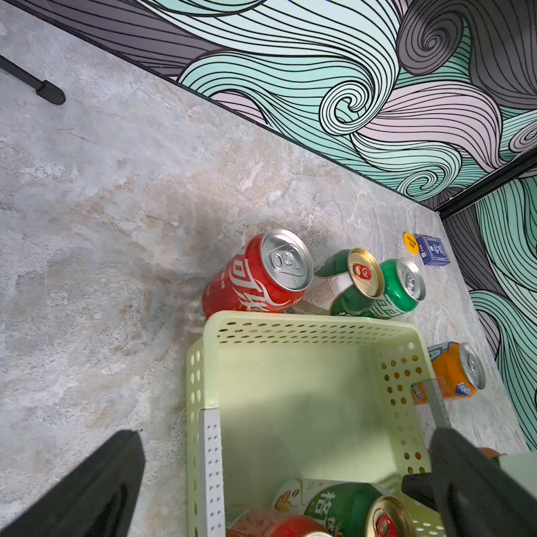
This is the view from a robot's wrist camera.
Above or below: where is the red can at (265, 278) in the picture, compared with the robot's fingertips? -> Above.
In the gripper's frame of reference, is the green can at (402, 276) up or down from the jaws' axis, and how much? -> 0.074 m down.
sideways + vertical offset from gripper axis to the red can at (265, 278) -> 0.016 m left, 0.022 m down.
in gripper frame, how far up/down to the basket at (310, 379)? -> 0.177 m down.
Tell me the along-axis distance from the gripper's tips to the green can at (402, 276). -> 0.251 m.
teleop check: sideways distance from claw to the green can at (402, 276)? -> 0.138 m right.
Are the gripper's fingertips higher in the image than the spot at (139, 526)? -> Yes.
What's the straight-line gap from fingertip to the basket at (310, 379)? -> 0.271 m.
